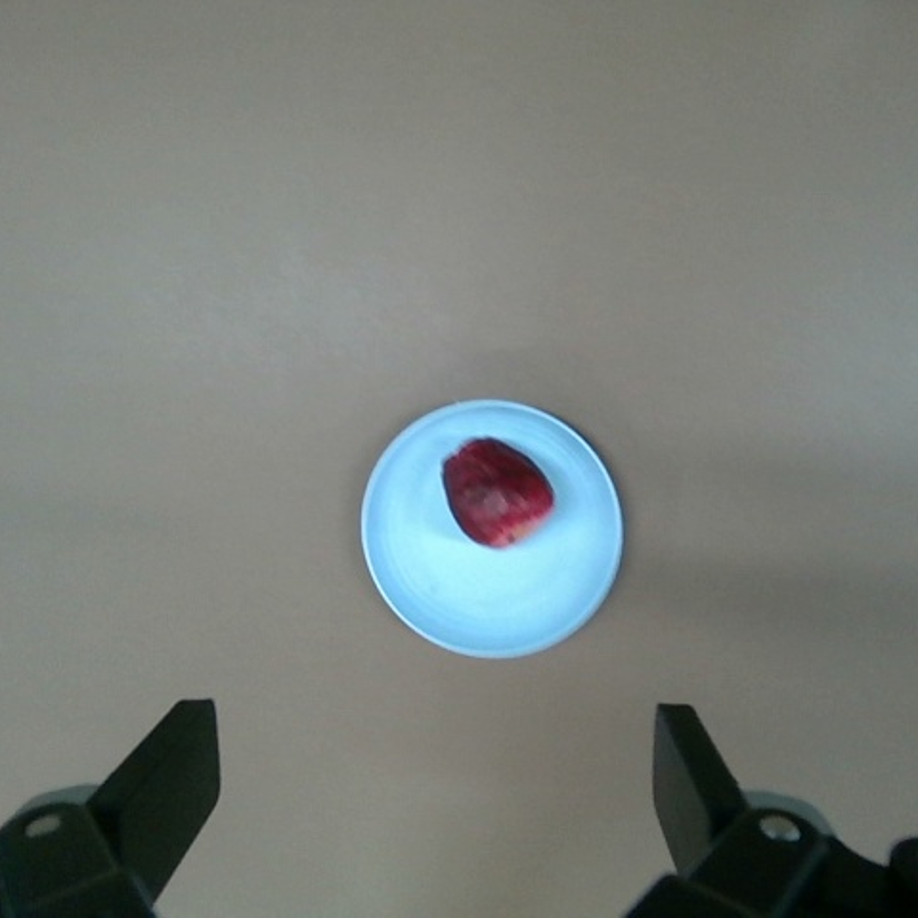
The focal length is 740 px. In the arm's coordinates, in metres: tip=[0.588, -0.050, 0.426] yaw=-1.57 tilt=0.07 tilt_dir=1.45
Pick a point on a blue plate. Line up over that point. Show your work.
Blue plate: at (482, 601)
Going straight down, the gripper lands at: (505, 515)
Error right in the image ≈ -0.023 m
Error up in the image ≈ -0.079 m
Image right, in the arm's axes = (cos(yaw), sin(yaw)) = (cos(-1.57), sin(-1.57)) = (0.001, -1.000)
Image up, in the arm's axes = (-sin(yaw), cos(yaw)) = (1.000, 0.001)
Move = error right × image right + error up × image up = -0.023 × (0.001, -1.000) + (-0.079) × (1.000, 0.001) = (-0.079, 0.023) m
New position = tip + move = (0.588, -0.050) + (-0.079, 0.023) = (0.509, -0.027) m
Length of the move = √((-0.079)² + 0.023²) = 0.082 m
Lined up already (within 0.02 m)? 0.082 ≥ 0.02, so no
